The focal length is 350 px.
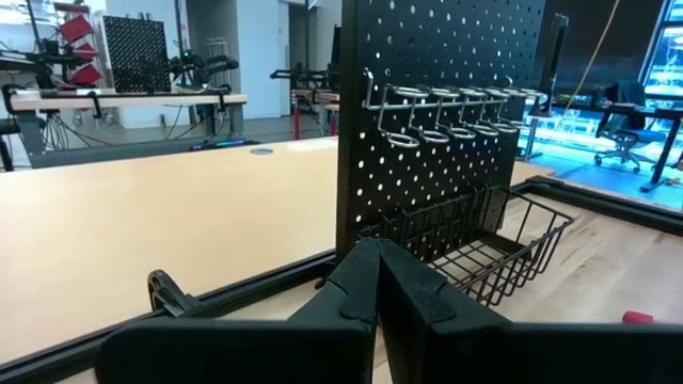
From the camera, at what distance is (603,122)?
3547 millimetres

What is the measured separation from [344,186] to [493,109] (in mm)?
215

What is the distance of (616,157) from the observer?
355.0cm

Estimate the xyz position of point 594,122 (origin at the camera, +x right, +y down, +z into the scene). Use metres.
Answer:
(2.708, -0.788, 3.701)

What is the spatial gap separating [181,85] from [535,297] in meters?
2.337

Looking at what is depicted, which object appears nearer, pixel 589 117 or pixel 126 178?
pixel 126 178

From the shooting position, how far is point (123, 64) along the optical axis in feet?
5.715

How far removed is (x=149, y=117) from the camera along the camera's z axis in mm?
2758

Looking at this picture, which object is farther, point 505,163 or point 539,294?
point 505,163

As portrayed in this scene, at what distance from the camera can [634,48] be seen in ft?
11.084

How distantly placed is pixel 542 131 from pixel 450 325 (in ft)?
15.104

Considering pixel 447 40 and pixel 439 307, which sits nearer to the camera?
pixel 439 307

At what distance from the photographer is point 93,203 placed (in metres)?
0.589

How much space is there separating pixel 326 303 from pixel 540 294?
0.361m

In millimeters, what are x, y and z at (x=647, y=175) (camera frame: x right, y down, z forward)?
(2792, -179, 3154)

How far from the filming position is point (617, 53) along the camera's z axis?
136.18 inches

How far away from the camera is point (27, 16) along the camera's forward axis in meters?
2.746
